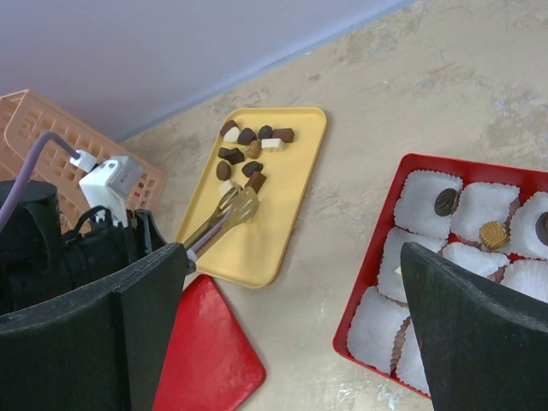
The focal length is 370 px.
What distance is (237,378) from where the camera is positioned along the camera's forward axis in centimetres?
50.0

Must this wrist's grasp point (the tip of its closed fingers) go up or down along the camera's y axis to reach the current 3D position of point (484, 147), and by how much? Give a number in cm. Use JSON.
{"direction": "up", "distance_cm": 9.1}

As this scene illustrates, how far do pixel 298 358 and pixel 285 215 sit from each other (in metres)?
0.206

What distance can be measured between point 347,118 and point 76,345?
0.555 metres

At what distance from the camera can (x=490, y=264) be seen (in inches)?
15.04

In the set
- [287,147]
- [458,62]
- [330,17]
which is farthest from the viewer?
[330,17]

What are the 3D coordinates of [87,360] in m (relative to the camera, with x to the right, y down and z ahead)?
(-0.040, 0.034, 0.082)

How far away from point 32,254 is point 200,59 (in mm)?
536

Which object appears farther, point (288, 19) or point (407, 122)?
point (288, 19)

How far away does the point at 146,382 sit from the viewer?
0.369 ft

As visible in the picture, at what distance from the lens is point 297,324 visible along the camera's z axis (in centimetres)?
49.1

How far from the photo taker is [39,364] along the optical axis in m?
0.067

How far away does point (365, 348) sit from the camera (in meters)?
0.419

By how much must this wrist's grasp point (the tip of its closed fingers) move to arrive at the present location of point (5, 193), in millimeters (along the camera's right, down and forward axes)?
(-227, -28, 167)

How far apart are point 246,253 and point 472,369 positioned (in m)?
0.501

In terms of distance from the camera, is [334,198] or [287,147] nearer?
[334,198]

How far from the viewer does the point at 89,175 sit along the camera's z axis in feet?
1.331

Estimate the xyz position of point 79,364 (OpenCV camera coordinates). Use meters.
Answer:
(-0.041, 0.033, 0.079)

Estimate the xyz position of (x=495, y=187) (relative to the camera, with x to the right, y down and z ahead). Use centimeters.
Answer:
(25.8, -2.1, 41.6)

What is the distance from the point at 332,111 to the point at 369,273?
0.289 meters

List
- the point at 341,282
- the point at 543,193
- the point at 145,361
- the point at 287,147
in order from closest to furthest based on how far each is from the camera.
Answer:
1. the point at 145,361
2. the point at 543,193
3. the point at 341,282
4. the point at 287,147

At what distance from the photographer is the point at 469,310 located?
88 millimetres

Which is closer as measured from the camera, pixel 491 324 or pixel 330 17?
pixel 491 324

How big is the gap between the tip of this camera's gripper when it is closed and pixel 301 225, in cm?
40.2

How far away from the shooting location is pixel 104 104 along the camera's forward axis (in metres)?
0.843

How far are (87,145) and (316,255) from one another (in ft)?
1.370

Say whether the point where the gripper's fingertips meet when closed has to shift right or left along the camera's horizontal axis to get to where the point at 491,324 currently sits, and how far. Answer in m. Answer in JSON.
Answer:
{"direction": "right", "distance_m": 0.040}
